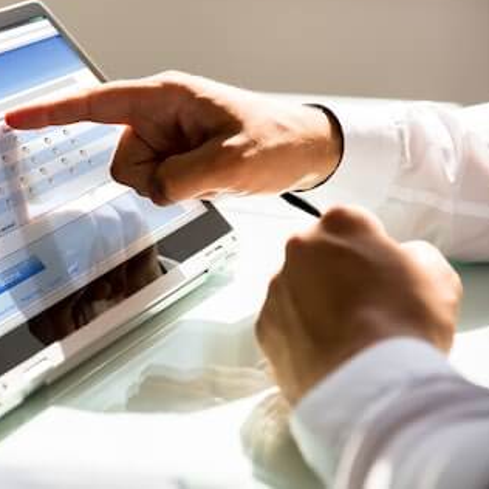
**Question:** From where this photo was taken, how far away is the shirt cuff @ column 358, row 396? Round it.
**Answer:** 108 centimeters

